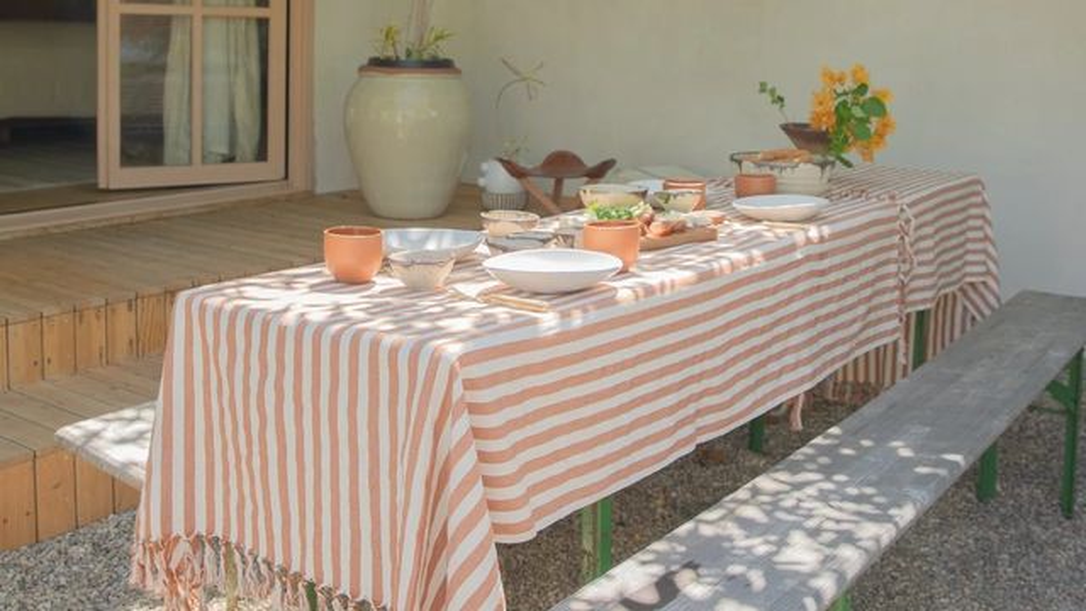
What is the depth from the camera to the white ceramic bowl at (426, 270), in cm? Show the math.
Edge pixels: (387, 261), (456, 261)
True size across the line of sight ≈ 13.2 cm
Size in pixels = 456 - 387 = 69 px
Focal length ≈ 1410 px
Distance = focal length × true size / size in pixels = 1410 × 13.2 / 69 = 269.7 cm
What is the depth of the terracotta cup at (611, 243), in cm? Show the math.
Edge pixels: (581, 245), (640, 245)
True size across the line of sight ≈ 12.2 cm
Size in pixels = 640 - 581 = 59 px
Distance = focal length × true size / size in pixels = 1410 × 12.2 / 59 = 291.6 cm
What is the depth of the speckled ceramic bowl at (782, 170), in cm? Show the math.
Edge pixels: (730, 160), (833, 170)
True size across the line of sight ≈ 28.9 cm
Size in pixels = √((833 - 730)² + (170 - 160)²) = 103 px
Distance = focal length × true size / size in pixels = 1410 × 28.9 / 103 = 395.6 cm
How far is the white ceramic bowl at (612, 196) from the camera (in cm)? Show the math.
Edge pixels: (579, 196), (646, 192)
True size across the line of sight ≈ 16.4 cm
Size in pixels = √((646 - 579)² + (196 - 192)²) = 67 px
Distance = focal length × true size / size in pixels = 1410 × 16.4 / 67 = 345.1 cm
